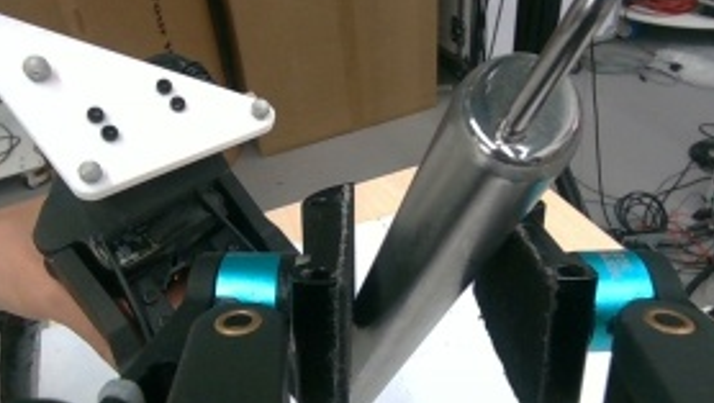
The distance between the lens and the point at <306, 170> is 196.1 centimeters.
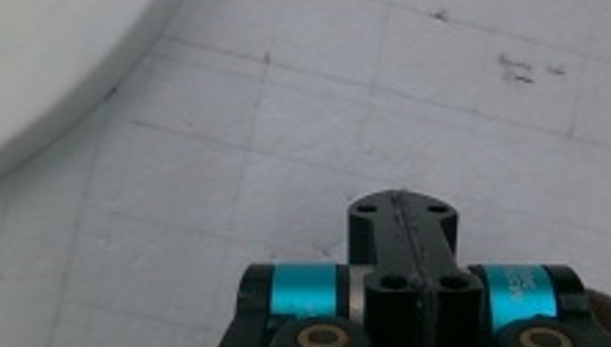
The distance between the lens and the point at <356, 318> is 7.3 centimeters.
